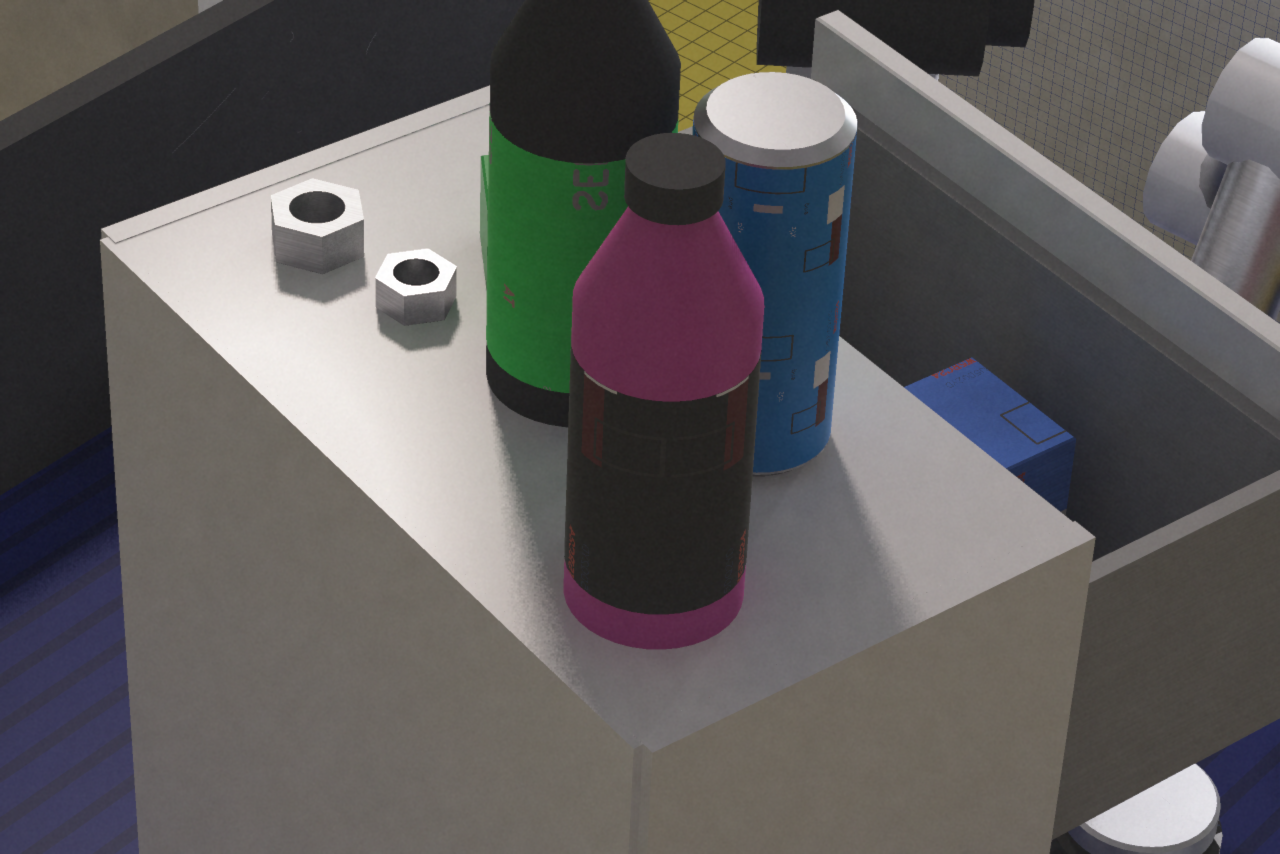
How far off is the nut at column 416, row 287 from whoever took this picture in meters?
Around 1.34 m.

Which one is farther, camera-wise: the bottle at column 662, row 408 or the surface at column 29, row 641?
The surface at column 29, row 641.

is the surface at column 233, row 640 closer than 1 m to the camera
No

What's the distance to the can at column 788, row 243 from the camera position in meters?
I'd say 1.22 m.

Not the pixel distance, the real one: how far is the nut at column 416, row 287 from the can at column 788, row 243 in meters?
~0.17 m

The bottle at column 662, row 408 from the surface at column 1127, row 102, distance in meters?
About 1.38 m, straight-line.

